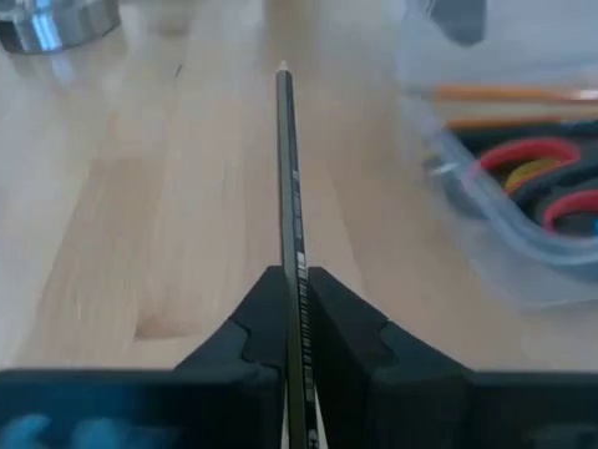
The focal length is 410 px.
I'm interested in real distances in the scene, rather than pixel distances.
### Calculate the distance from point (356, 100) to point (249, 95).
About 8.0 centimetres

### Calculate the distance from point (305, 275) to point (165, 151).
About 18.6 centimetres

### Calculate the distance from point (348, 145) to point (359, 309).
About 18.8 centimetres

